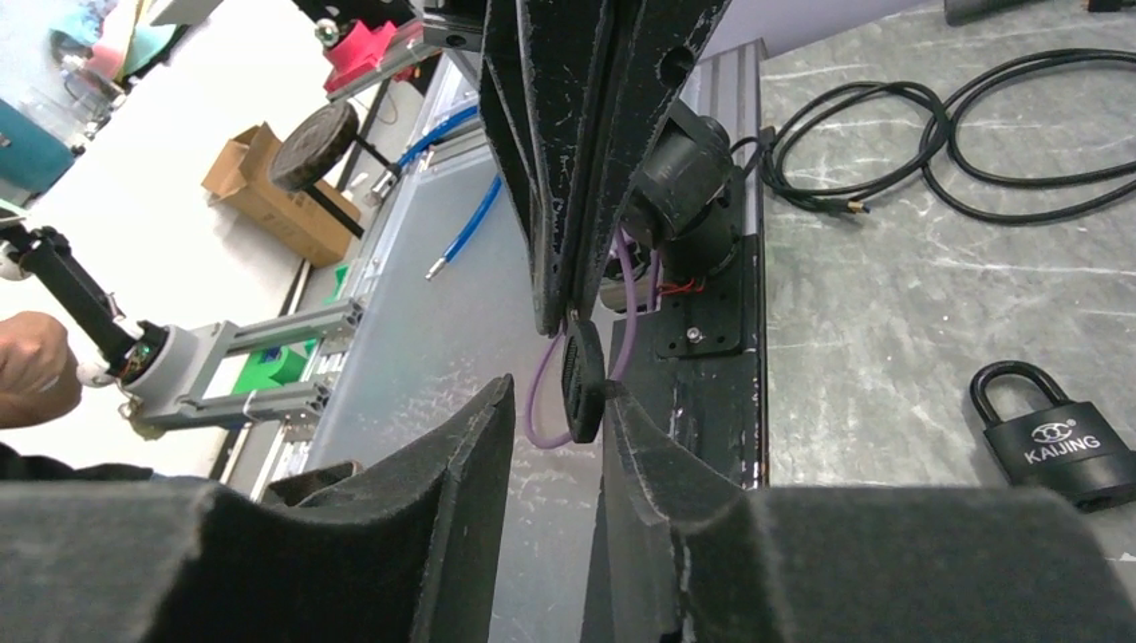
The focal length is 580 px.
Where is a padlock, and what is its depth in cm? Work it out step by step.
Location: (1058, 449)
Edge pixels: (1006, 475), (1093, 404)
Apparent span = sqrt((1093 - 1006)^2 + (475 - 404)^2) = 112 px
Real span ≈ 5.8 cm
Distance from the camera = focal length * real span / apparent span = 580 * 5.8 / 112 = 30.0 cm
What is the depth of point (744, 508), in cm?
3.3
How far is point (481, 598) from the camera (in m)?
0.101
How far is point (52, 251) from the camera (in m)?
0.705
